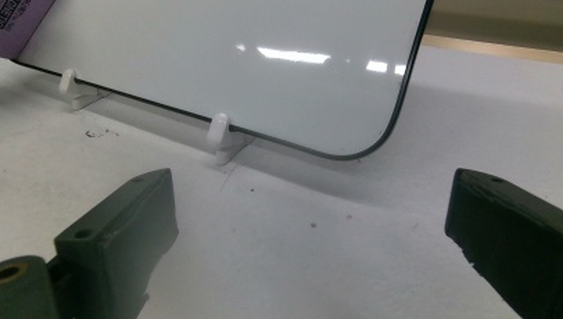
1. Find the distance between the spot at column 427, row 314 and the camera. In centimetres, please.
13.4 cm
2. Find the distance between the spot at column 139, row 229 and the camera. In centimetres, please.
7.1 cm
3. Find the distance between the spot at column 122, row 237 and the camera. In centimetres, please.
6.4 cm
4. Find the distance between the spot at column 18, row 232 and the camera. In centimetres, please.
17.5 cm
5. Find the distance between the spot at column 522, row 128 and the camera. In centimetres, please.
23.1 cm
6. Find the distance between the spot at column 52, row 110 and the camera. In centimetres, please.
27.8 cm
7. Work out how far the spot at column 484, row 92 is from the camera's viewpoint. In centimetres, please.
27.3 cm
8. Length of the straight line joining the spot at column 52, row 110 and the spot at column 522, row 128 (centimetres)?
40.2 cm
